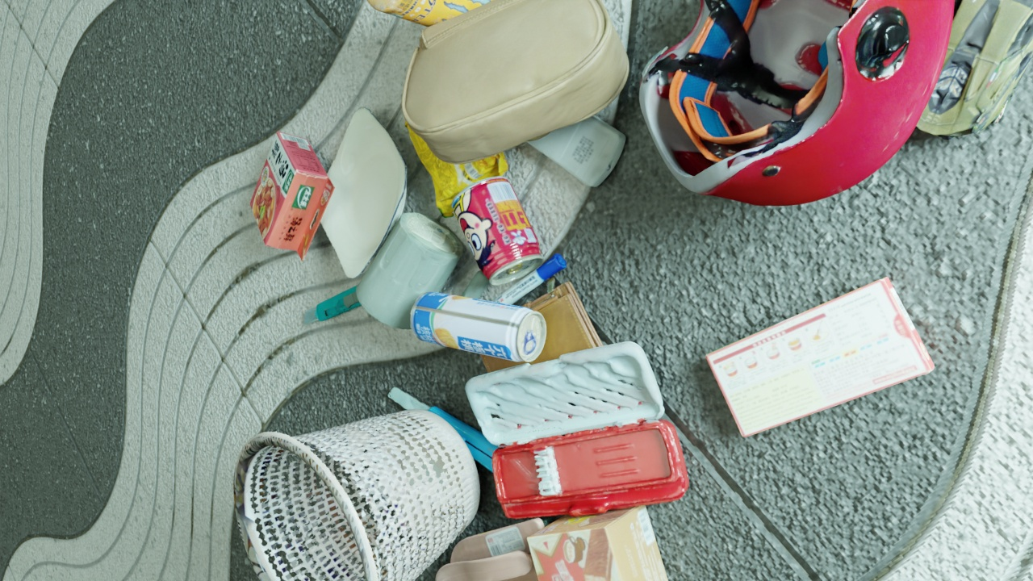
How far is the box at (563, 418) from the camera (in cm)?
71.5
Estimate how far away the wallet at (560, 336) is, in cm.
74.9
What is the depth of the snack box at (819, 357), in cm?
59.7
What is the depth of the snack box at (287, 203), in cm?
92.9
